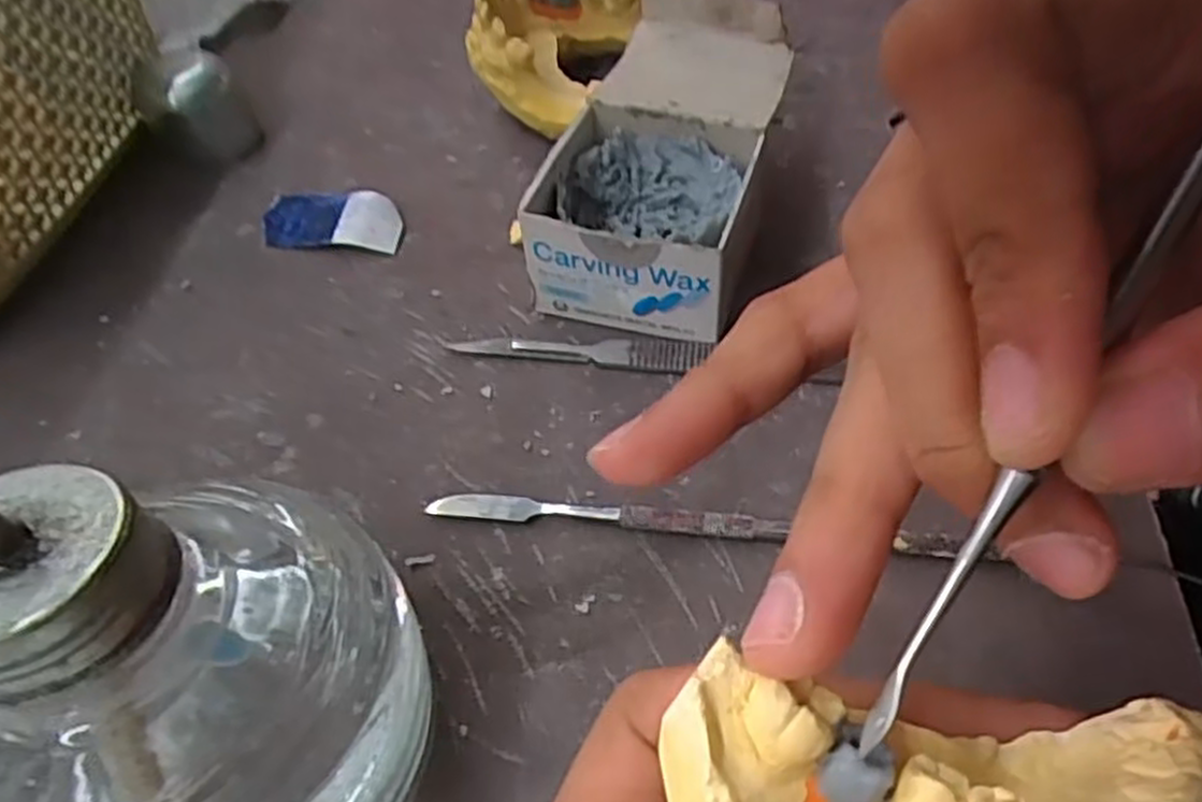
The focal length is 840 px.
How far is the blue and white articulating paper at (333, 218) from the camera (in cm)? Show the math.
Edge pixels: (262, 217), (404, 225)
True span ≈ 4.3 cm
Apparent span = √((404 − 262)² + (225 − 217)²) = 142 px
Depth = focal length × true span ÷ apparent span = 840 × 4.3 ÷ 142 = 25.4 cm
